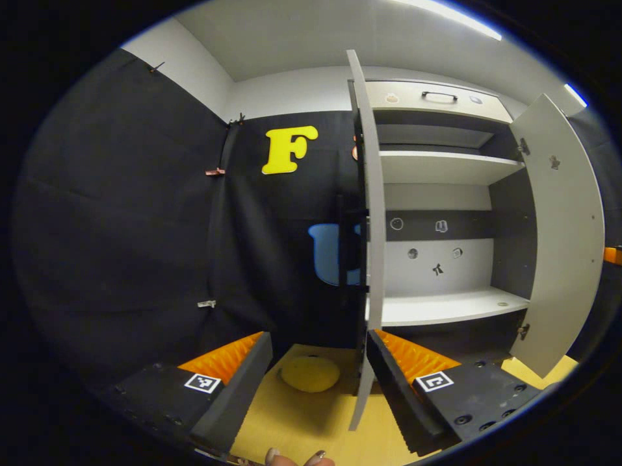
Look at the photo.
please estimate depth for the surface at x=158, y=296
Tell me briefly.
Looking through the camera, the surface at x=158, y=296 is about 566 mm away.
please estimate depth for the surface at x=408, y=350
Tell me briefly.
Looking through the camera, the surface at x=408, y=350 is about 97 mm away.
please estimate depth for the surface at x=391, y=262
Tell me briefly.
Looking through the camera, the surface at x=391, y=262 is about 688 mm away.
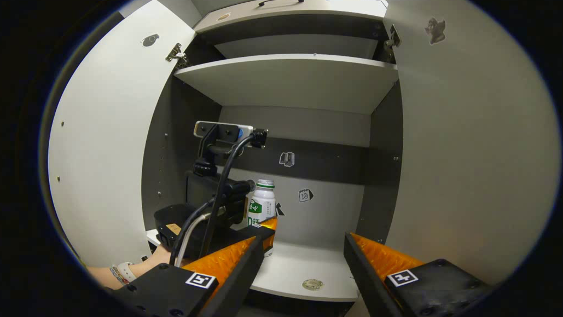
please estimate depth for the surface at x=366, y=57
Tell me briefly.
Looking through the camera, the surface at x=366, y=57 is about 391 mm away.
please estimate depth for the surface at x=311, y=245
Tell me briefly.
Looking through the camera, the surface at x=311, y=245 is about 438 mm away.
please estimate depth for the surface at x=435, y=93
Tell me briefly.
Looking through the camera, the surface at x=435, y=93 is about 108 mm away.
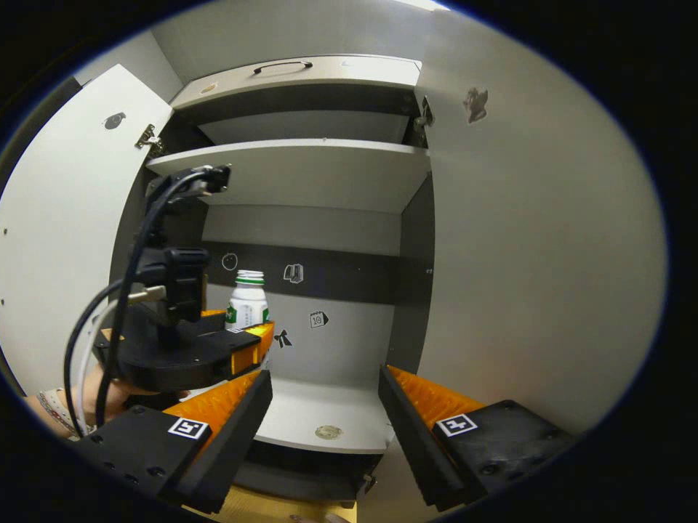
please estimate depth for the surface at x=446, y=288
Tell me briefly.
Looking through the camera, the surface at x=446, y=288 is about 200 mm away.
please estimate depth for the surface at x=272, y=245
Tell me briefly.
Looking through the camera, the surface at x=272, y=245 is about 504 mm away.
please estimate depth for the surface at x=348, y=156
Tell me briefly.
Looking through the camera, the surface at x=348, y=156 is about 305 mm away.
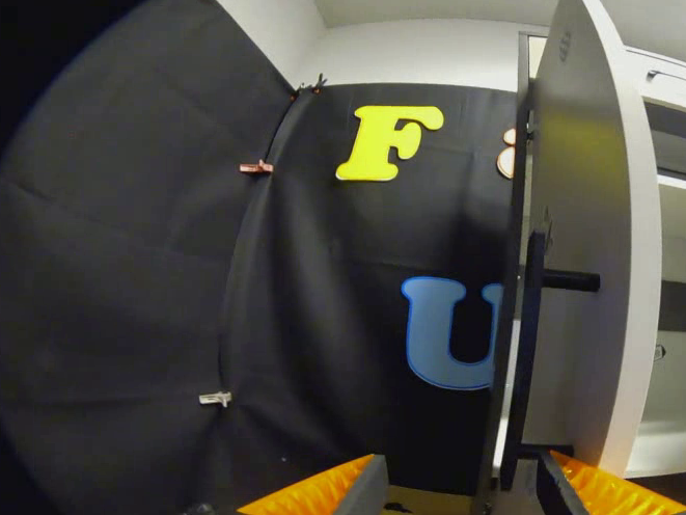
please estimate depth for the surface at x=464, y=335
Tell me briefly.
Looking through the camera, the surface at x=464, y=335 is about 834 mm away.
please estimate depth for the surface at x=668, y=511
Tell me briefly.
Looking through the camera, the surface at x=668, y=511 is about 31 mm away.
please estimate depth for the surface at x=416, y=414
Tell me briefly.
Looking through the camera, the surface at x=416, y=414 is about 834 mm away.
